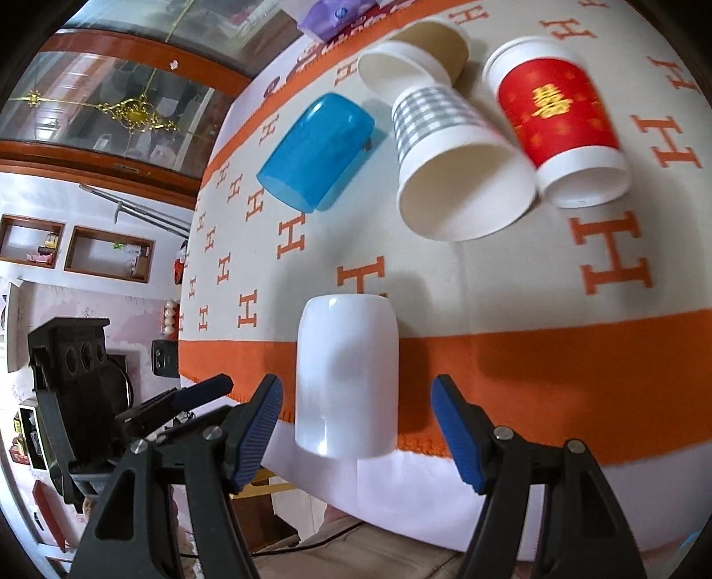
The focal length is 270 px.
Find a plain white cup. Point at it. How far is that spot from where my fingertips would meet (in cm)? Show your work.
Where the fingertips would meet: at (359, 381), depth ~ 12.9 cm
Plain white cup: at (347, 342), depth ~ 13.8 cm
Forward = object depth - fingertip depth = 13.8 - 12.9 = 0.9 cm
Right of the fingertips ~ -0.6 cm
Down from the fingertips ~ -1.8 cm
Straight-line distance = sqrt(forward**2 + right**2 + down**2) = sqrt(0.9**2 + (-0.6)**2 + (-1.8)**2) = 2.1 cm
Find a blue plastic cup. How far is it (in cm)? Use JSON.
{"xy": [329, 133], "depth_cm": 18.2}
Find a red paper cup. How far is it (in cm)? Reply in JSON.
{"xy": [562, 147], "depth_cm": 7.3}
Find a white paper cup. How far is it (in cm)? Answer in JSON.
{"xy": [466, 184], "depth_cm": 12.0}
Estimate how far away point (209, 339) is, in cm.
38.5
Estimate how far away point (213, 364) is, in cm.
36.7
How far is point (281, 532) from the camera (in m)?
1.37
